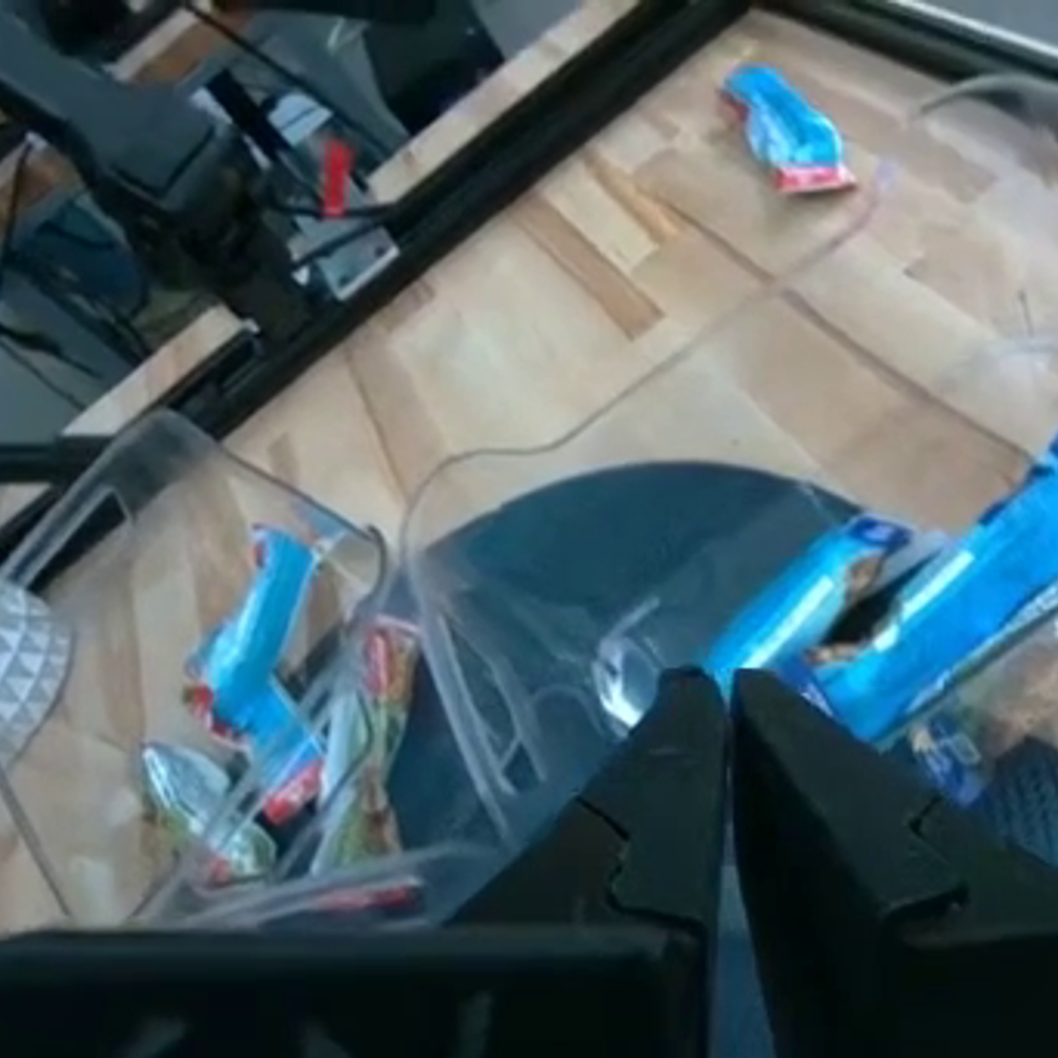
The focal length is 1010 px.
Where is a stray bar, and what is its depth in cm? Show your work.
Position in the image: (784, 128)
Opposite edges: (752, 155), (819, 110)
Size in the image = sqrt((819 - 752)^2 + (155 - 110)^2) = 81 px
True size: about 4.1 cm
Depth = focal length * true size / size in the image = 1010 * 4.1 / 81 = 51.1 cm
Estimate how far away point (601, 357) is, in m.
0.521
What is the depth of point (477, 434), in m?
0.534
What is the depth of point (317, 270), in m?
0.658
